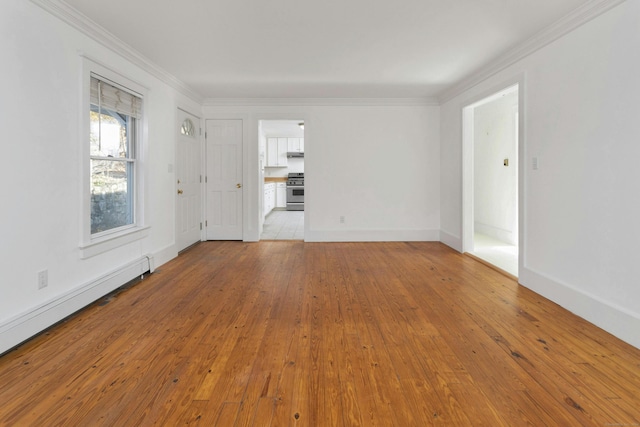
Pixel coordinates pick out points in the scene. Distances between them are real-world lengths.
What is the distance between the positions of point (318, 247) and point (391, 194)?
1.58m

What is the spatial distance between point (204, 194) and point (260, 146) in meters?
1.27

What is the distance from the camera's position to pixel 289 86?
482 cm

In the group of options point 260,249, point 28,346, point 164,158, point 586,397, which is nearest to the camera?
point 586,397

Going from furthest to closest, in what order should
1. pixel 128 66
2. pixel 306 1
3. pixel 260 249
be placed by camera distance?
pixel 260 249 → pixel 128 66 → pixel 306 1

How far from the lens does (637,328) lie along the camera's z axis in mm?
2148

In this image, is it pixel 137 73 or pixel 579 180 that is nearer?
pixel 579 180

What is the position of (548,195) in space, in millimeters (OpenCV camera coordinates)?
(2073, -163, 3053)

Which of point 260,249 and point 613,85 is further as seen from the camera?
point 260,249

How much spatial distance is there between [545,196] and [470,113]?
213 centimetres

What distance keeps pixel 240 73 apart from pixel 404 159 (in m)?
2.99

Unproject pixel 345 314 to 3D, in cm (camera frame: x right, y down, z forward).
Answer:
(20, 80, 266)

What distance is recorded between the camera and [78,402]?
160 cm

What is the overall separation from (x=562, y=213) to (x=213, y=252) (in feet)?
13.9

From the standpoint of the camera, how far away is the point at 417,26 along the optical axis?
2961 millimetres

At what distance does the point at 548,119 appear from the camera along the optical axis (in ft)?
9.94

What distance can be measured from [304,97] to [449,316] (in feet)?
13.6

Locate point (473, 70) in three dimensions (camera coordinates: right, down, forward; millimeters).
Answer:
(1900, -1770, 4164)

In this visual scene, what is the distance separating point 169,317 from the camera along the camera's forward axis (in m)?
2.62

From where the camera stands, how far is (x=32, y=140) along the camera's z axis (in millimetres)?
2287

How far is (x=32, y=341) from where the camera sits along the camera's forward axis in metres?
2.22

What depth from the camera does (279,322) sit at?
2521 millimetres
